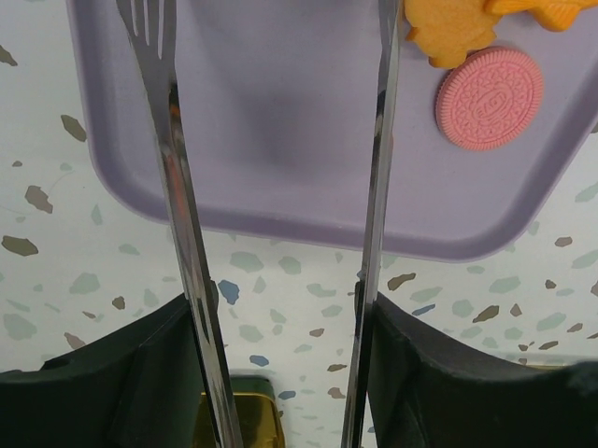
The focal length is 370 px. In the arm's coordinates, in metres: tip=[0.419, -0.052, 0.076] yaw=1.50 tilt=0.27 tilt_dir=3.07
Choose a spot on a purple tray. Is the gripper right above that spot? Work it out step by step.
Purple tray: at (278, 75)
Spot straight below the gripper: (288, 214)
Gap right in the image ~ -0.003 m
Gap up in the image ~ 0.071 m
Image right, in the arm's axes = (cos(yaw), sin(yaw)) = (cos(1.50), sin(1.50)) = (0.071, 0.997)
Image up, in the arm's axes = (-sin(yaw), cos(yaw)) = (-0.997, 0.071)
Move = gap right * image right + gap up * image up = -0.003 * (0.071, 0.997) + 0.071 * (-0.997, 0.071) = (-0.071, 0.002) m
New position = tip + move = (0.419, -0.052) + (-0.071, 0.002) = (0.348, -0.050) m
Length of the move = sqrt((-0.071)**2 + 0.002**2) = 0.071 m
Lined up (within 0.02 m)? 0.071 >= 0.02, so no
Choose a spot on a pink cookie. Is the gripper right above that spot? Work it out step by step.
Pink cookie: at (489, 100)
Spot straight below the gripper: (288, 214)
Gap right in the image ~ 0.089 m
Gap up in the image ~ 0.063 m
Image right, in the arm's axes = (cos(yaw), sin(yaw)) = (cos(1.50), sin(1.50)) = (0.071, 0.997)
Image up, in the arm's axes = (-sin(yaw), cos(yaw)) = (-0.997, 0.071)
Move = gap right * image right + gap up * image up = 0.089 * (0.071, 0.997) + 0.063 * (-0.997, 0.071) = (-0.056, 0.093) m
New position = tip + move = (0.419, -0.052) + (-0.056, 0.093) = (0.363, 0.041) m
Length of the move = sqrt((-0.056)**2 + 0.093**2) = 0.109 m
Lined up (within 0.02 m)? 0.109 >= 0.02, so no
